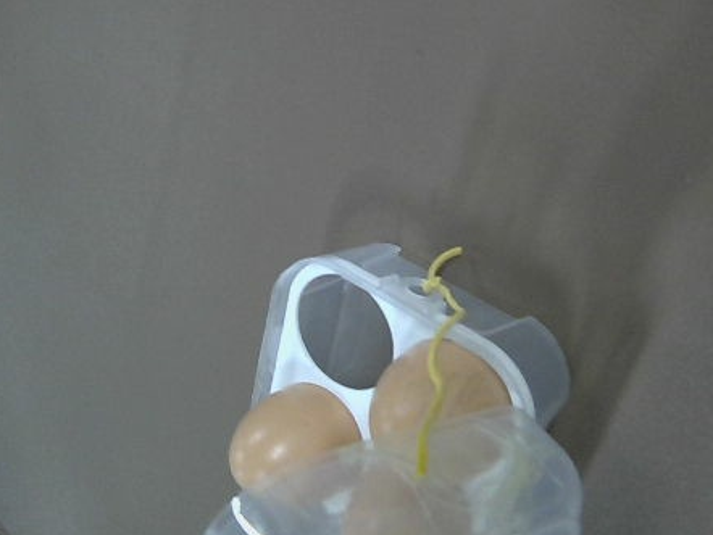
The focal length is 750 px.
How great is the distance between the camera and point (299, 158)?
0.293m

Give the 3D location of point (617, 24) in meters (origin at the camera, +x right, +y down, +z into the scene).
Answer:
(0.073, -0.068, 0.207)

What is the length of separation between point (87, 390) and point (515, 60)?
324mm

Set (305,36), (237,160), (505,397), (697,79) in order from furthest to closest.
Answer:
(237,160) → (305,36) → (505,397) → (697,79)

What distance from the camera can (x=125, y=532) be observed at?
44.9 centimetres

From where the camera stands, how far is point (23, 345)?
47.6 cm

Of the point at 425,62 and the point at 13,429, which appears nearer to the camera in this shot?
the point at 425,62

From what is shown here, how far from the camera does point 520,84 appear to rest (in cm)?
22.9

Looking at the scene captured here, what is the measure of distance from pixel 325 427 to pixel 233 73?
5.83 inches

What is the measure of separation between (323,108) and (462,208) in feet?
0.223

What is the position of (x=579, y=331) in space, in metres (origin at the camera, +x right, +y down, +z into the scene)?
(0.071, 0.020, 0.236)

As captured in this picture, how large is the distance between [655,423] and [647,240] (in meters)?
0.057

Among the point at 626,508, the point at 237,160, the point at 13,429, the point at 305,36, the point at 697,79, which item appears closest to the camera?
the point at 697,79

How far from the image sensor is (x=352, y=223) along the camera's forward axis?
0.283m

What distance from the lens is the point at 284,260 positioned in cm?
31.1

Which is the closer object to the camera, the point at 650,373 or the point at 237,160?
the point at 650,373

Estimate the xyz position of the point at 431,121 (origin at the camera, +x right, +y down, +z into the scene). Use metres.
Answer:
(0.025, -0.049, 0.252)

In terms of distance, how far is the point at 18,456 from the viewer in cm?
51.8

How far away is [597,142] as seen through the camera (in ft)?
0.717

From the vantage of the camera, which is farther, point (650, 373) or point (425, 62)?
point (425, 62)

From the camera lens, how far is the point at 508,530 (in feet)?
0.569

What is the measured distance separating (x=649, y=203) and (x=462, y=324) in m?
0.064

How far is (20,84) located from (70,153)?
2.15 inches
